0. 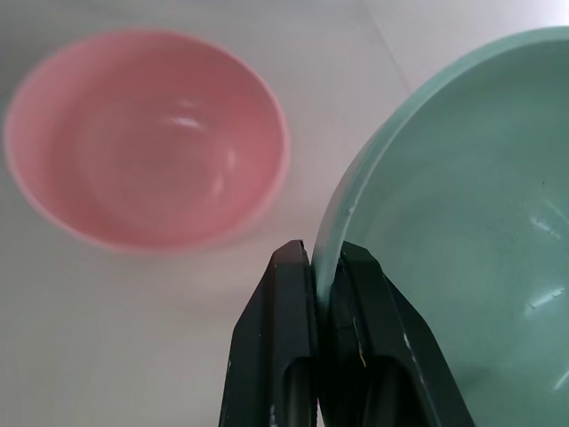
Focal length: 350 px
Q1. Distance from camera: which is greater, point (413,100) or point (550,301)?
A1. point (550,301)

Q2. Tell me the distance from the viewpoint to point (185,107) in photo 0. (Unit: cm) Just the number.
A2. 21.7

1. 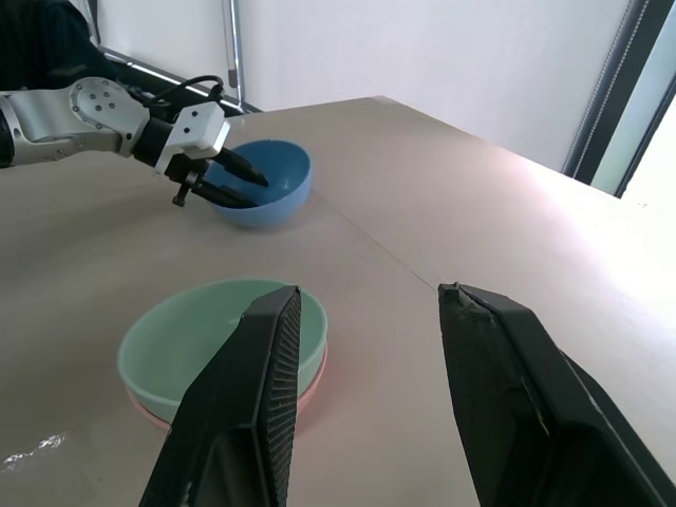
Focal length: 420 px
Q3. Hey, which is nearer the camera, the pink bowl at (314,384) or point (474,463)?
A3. point (474,463)

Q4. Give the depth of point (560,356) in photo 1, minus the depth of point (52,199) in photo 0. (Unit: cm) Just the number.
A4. -10.5

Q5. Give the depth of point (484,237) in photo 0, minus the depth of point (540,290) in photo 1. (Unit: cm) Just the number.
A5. -29.7

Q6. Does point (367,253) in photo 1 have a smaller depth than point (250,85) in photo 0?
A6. Nope.

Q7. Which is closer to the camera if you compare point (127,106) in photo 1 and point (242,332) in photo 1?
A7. point (242,332) in photo 1

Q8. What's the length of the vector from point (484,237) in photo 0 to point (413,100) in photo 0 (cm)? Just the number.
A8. 7.8

